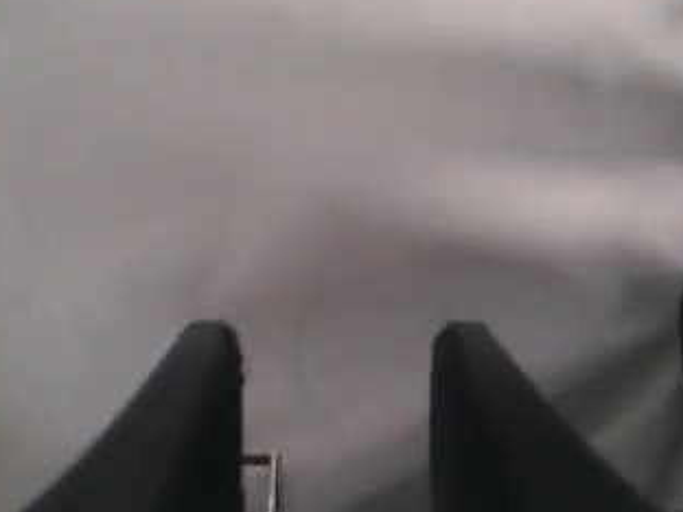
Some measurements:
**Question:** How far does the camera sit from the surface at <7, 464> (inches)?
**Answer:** 9.9 in

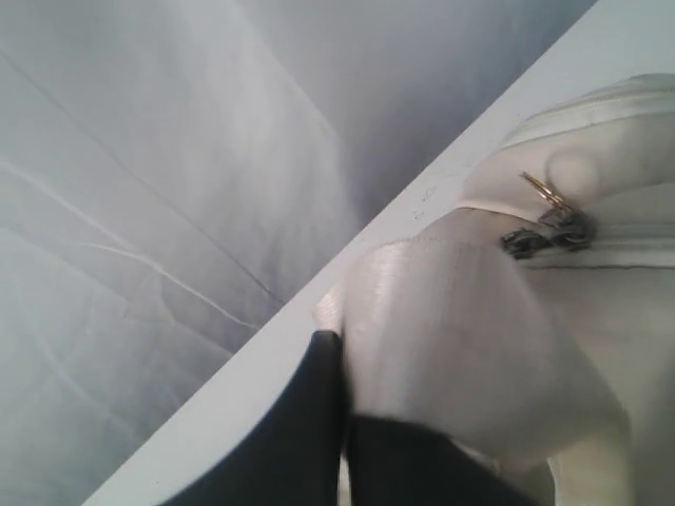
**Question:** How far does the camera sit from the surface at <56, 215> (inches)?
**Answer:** 17.0 in

